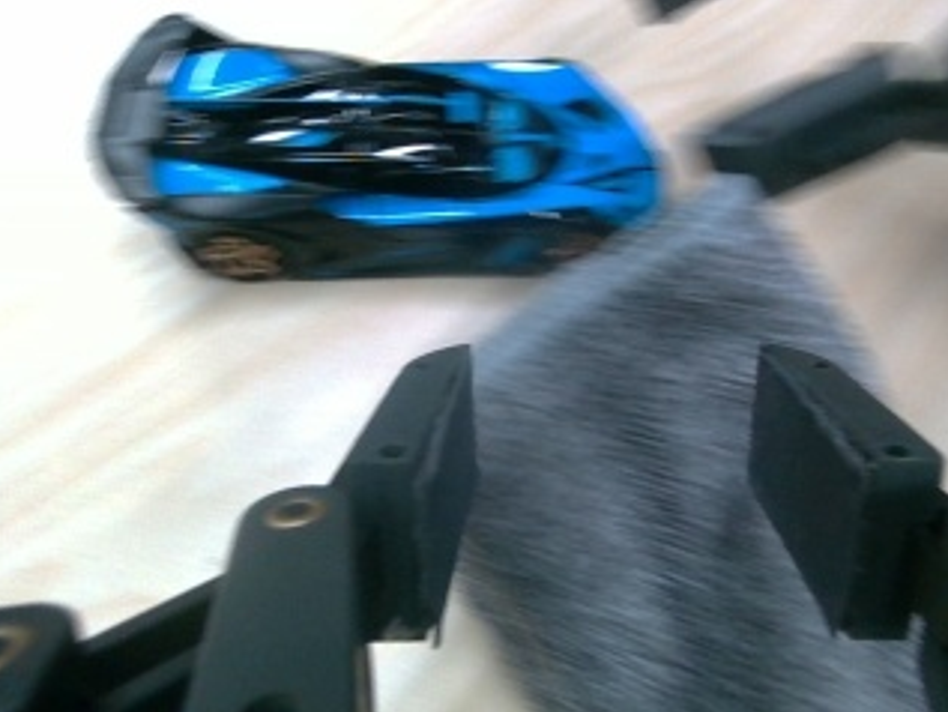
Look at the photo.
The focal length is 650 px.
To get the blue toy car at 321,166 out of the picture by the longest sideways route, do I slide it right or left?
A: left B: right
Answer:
B
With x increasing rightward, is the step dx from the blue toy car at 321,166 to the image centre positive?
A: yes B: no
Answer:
A
